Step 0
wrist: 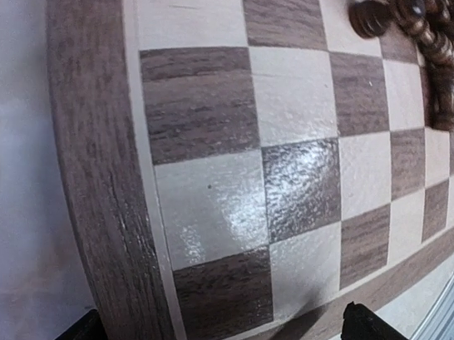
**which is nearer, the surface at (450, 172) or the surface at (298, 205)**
The surface at (298, 205).

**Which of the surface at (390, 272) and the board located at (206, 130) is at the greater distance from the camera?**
The surface at (390, 272).

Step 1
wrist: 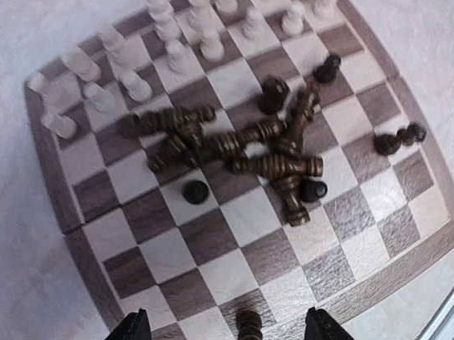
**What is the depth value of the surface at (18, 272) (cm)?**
21.2 cm.

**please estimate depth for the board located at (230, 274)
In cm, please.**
18.3 cm.

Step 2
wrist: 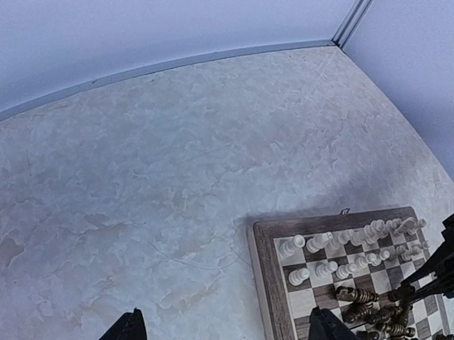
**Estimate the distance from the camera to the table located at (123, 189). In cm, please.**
32.8 cm.

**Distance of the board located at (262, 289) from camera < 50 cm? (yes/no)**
Yes.

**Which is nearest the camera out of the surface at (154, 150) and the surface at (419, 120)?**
The surface at (154, 150).

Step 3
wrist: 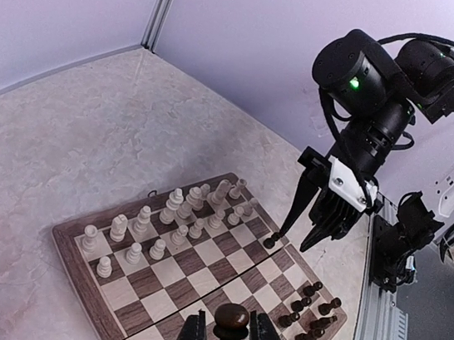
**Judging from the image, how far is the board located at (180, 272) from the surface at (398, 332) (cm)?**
40.5 cm.

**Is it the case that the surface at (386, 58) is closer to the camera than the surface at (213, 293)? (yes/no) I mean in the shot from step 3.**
Yes.

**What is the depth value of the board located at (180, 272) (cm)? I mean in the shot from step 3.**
31.3 cm.

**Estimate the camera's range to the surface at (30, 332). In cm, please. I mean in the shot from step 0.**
8.2 cm.

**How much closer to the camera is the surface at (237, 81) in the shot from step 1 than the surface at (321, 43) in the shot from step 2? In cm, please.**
49.4 cm.

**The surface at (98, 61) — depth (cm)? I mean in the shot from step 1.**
20.8 cm.

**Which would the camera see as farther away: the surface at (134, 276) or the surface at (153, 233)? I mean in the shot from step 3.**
The surface at (153, 233).

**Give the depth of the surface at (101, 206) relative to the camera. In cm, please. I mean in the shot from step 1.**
19.1 cm.

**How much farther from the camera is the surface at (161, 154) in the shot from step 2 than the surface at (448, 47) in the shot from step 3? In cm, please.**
13.1 cm.

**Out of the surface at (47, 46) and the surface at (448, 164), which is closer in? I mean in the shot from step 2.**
The surface at (47, 46).

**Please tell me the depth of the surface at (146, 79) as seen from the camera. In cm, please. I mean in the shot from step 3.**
61.1 cm.

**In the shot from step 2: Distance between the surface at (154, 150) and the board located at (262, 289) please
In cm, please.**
21.4 cm.

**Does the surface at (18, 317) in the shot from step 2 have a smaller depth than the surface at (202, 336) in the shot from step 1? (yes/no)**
No.

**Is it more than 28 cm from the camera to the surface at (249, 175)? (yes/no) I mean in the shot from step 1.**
No.

